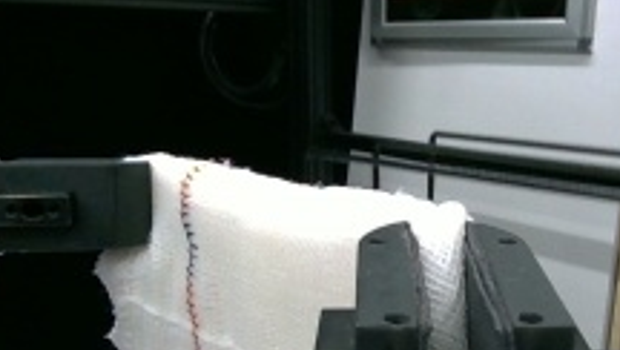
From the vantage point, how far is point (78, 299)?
64.36 inches

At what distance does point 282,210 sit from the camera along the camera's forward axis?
0.479ft

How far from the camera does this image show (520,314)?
0.076m

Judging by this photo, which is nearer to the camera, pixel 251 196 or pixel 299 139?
pixel 251 196

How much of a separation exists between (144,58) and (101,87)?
0.119m

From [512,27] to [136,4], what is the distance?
823mm

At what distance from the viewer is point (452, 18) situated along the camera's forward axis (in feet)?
5.170

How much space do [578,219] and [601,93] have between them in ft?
0.977

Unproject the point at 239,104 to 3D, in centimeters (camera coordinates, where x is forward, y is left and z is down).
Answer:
(163.5, 17.1, -17.4)

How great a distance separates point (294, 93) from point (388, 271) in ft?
4.984

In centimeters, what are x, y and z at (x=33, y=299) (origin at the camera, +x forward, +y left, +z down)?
(155.6, 65.7, 30.3)

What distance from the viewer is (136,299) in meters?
0.188

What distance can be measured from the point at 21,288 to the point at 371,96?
102.9cm

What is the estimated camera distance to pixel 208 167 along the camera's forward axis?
0.176 meters

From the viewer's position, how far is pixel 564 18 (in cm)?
136.2

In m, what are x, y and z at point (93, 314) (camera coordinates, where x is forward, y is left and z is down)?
(1.664, 0.556, 0.365)

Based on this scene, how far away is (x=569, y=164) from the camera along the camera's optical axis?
3.640 feet

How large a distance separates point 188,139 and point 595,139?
0.956 metres

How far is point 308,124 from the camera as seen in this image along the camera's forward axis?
1579 mm

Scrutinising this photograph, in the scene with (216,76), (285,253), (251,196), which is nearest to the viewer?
(285,253)

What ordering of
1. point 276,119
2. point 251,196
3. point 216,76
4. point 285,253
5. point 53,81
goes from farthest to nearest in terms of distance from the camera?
point 276,119, point 216,76, point 53,81, point 251,196, point 285,253

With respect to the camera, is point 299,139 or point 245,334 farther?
point 299,139

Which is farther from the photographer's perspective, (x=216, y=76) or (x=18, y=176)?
(x=216, y=76)
